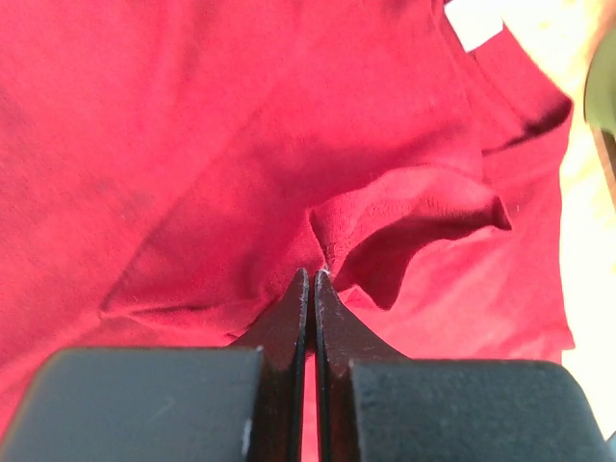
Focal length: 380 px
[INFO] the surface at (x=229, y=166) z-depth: 18 cm
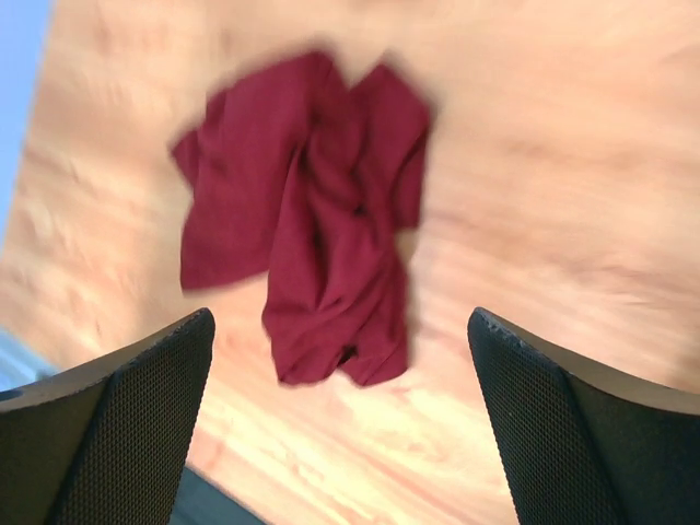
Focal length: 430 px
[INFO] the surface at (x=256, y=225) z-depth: 39 cm
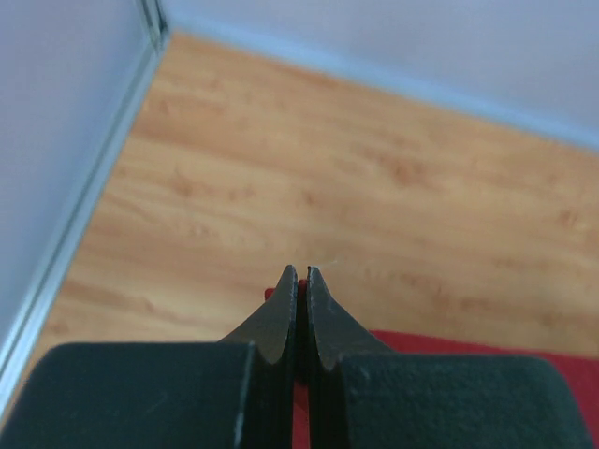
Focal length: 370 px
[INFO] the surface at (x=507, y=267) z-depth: 58 cm
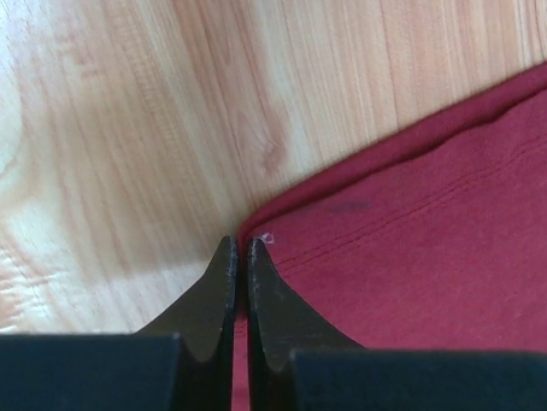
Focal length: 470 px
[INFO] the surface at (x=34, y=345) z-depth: 3 cm
